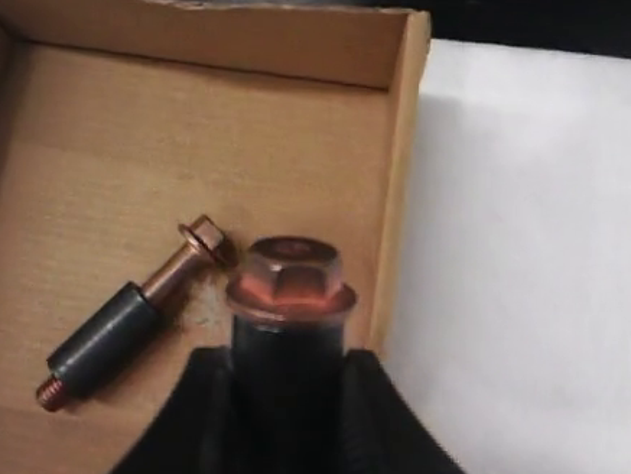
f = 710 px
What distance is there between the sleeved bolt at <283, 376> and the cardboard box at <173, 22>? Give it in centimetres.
Measured point to point, the sleeved bolt at <283, 376> and the cardboard box at <173, 22> are 14.5cm apart.
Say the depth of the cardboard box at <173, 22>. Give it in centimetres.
As far as I can tell, the cardboard box at <173, 22> is 21.7cm from the camera.
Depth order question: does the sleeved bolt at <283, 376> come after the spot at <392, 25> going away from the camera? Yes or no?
No.
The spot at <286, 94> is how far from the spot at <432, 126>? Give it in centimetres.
The direct distance between the spot at <432, 126> and the spot at <286, 94> works out to 5.0cm.
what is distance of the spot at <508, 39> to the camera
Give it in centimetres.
Relative to the camera, the spot at <508, 39> sits at a depth of 24.6cm.
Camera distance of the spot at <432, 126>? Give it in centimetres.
The distance between the camera and the spot at <432, 126> comes out to 24.1cm.
